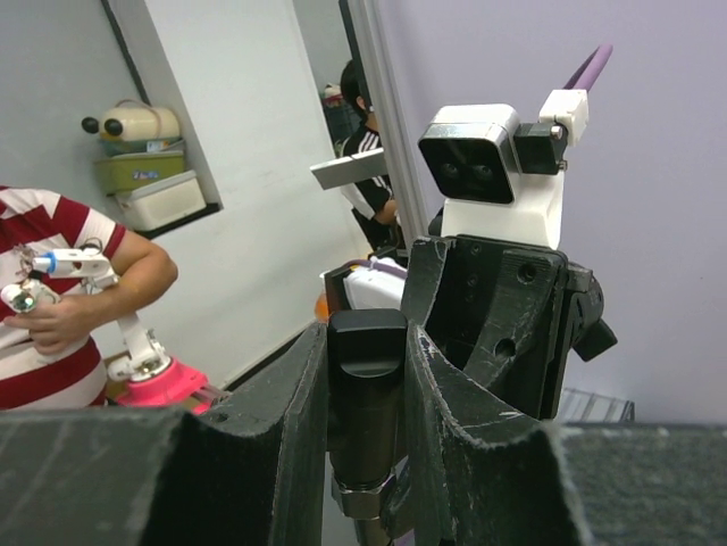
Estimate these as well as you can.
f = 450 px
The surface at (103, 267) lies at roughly 826 mm from the camera.
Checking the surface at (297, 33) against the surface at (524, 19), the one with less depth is the surface at (524, 19).
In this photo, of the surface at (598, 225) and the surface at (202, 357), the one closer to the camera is the surface at (598, 225).
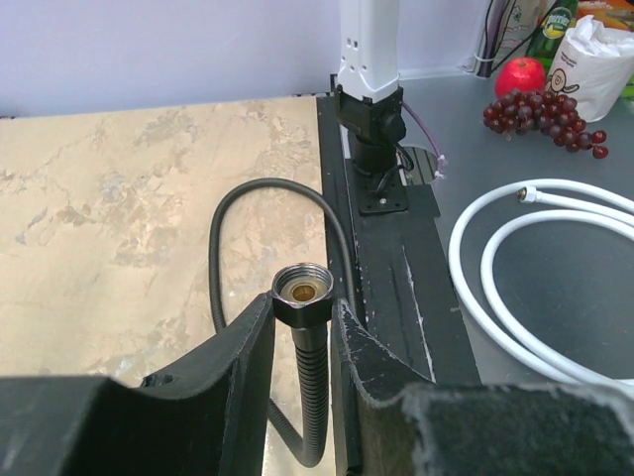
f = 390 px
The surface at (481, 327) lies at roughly 434 mm from the camera.
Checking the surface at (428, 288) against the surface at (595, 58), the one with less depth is the surface at (428, 288).
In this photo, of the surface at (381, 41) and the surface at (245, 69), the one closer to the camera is the surface at (381, 41).
